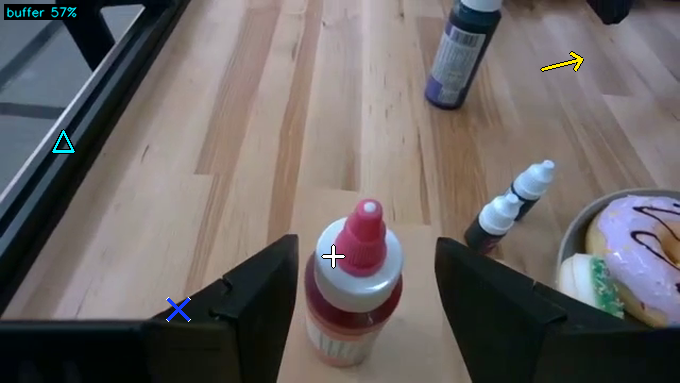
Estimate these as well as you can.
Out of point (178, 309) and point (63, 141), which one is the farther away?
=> point (63, 141)
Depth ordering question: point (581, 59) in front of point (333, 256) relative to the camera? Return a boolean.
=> false
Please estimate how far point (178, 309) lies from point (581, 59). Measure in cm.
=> 42.2
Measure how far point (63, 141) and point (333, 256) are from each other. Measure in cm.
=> 22.4
